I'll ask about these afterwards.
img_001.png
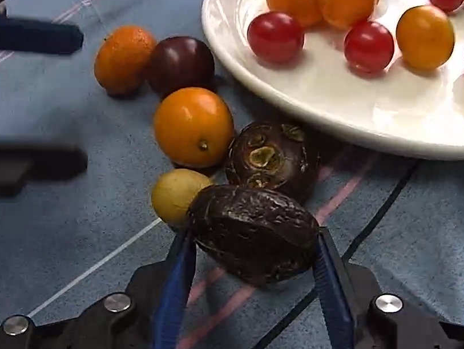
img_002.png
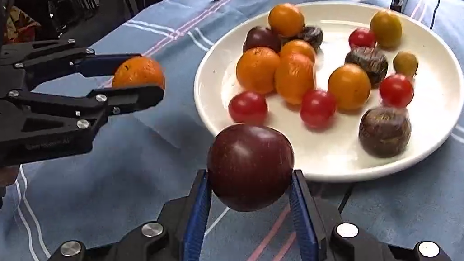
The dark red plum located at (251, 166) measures 0.04m across.
